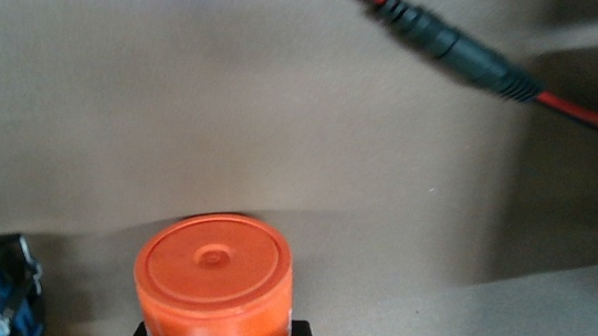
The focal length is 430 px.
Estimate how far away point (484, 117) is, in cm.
14.2
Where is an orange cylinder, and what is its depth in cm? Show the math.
Pixel: (216, 273)
Edge pixels: (146, 328), (290, 328)
Span in the image = 290 - 146 = 144 px
Actual span ≈ 4.1 cm
Depth = focal length · actual span / span in the image = 430 · 4.1 / 144 = 12.2 cm
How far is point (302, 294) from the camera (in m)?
0.169
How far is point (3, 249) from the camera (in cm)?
13.3
